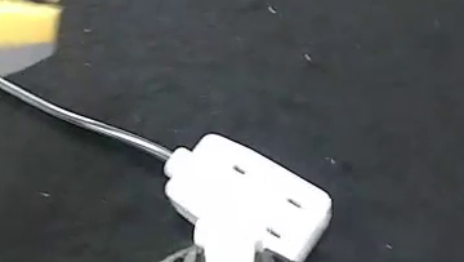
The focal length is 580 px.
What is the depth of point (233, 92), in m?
0.217
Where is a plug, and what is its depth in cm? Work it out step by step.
Position in the image: (219, 178)
Edge pixels: (168, 162), (324, 230)
Size in pixels = √((324 − 168)² + (230 − 162)²) = 170 px
True size ≈ 5.6 cm
Distance = focal length × true size ÷ size in pixels = 580 × 5.6 ÷ 170 = 19.1 cm
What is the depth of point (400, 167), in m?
0.206
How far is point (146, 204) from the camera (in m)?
0.202
